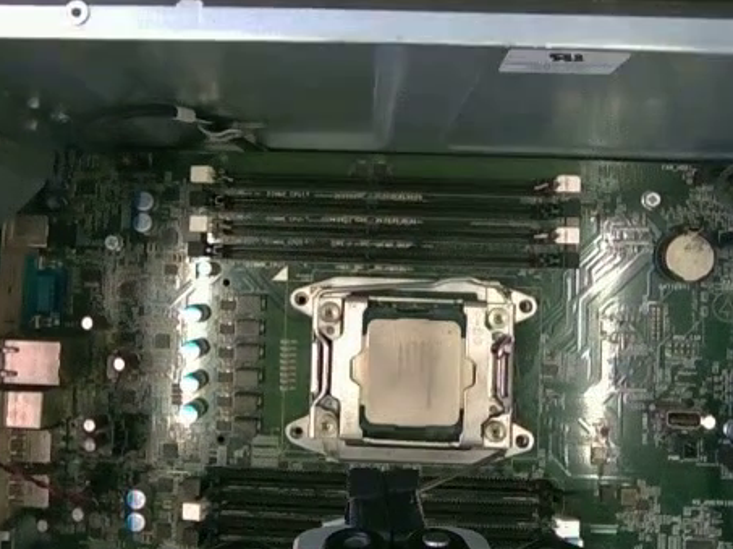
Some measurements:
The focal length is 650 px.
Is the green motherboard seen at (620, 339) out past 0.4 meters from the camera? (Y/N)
N.
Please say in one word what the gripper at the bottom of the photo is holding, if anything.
Nothing
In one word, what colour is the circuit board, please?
Green
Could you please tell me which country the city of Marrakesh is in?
Morocco
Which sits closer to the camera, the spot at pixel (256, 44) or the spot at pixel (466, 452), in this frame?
It's the spot at pixel (256, 44).
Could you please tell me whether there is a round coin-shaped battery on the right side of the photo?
Yes, there is a round coin-shaped battery on the right side.
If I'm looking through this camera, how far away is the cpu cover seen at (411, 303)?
Approximately 0.270 meters.
